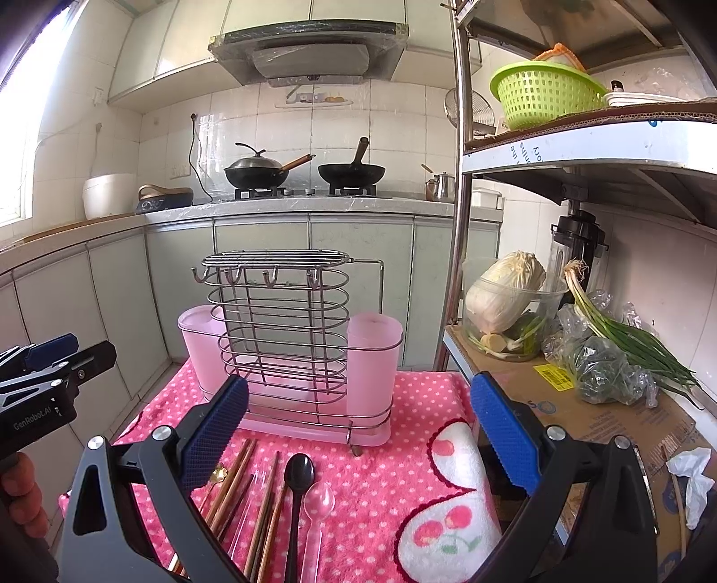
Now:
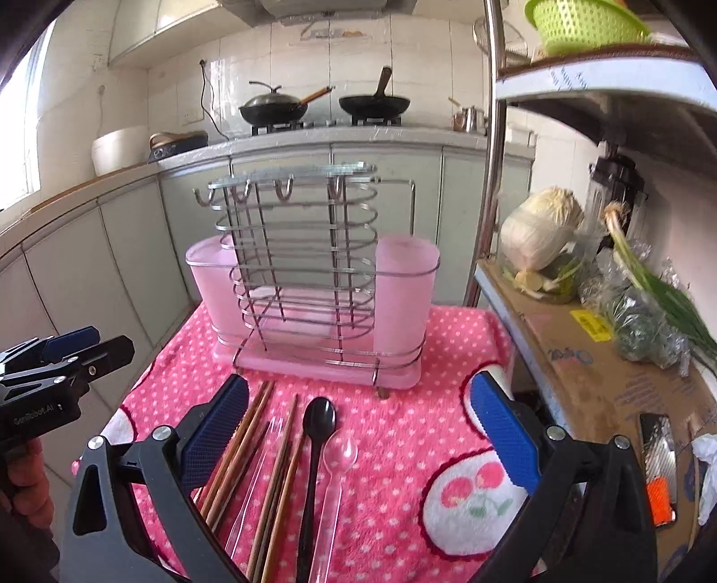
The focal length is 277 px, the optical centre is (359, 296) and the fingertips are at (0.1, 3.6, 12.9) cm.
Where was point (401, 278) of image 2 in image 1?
[370, 351]
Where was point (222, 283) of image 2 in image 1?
[211, 349]
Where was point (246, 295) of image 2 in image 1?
[232, 361]
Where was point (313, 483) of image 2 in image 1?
[296, 528]
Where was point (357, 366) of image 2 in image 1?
[332, 427]
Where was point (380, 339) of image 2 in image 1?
[352, 403]
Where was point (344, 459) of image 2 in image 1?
[323, 507]
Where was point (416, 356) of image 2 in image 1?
[385, 418]
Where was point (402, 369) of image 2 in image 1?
[372, 429]
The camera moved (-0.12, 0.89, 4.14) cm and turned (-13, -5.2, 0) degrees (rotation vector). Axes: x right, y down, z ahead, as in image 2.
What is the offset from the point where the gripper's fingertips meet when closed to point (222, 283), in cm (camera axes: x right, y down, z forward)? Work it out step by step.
In image 1: (211, 349)
Lens distortion: too large to triangulate
Estimated depth ≈ 28.5 cm
Right of the camera ≈ -15.5 cm
Down from the camera ≈ -1.5 cm
From the fingertips = (right, down, depth) - fingertips = (-15.5, -1.5, 28.5) - (0.1, 3.6, 12.9) = (-15.6, -5.1, 15.6) cm
Between the fingers? no
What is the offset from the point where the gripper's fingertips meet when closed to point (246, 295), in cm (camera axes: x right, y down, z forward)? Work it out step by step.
In image 1: (232, 361)
Lens distortion: too large to triangulate
Estimated depth ≈ 30.6 cm
Right of the camera ≈ -13.3 cm
Down from the camera ≈ 0.0 cm
From the fingertips = (right, down, depth) - fingertips = (-13.3, 0.0, 30.6) - (0.1, 3.6, 12.9) = (-13.4, -3.6, 17.7) cm
Between the fingers? no
